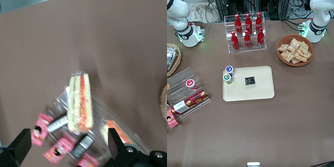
**Question:** how far is the sandwich at (x=79, y=102) in front of gripper along the direction its pointing
(Unit: metres) Use a full sentence.
**Answer:** The sandwich at (x=79, y=102) lies ahead of the gripper tips, along the gripper axis, by 0.138 m.

**Question:** What lateral offset separates the sandwich at (x=79, y=102) from the gripper's fingertips, in metres? Use a full sentence.
**Answer:** The sideways correction needed to align the end effector with the sandwich at (x=79, y=102) is 0.011 m to the right.

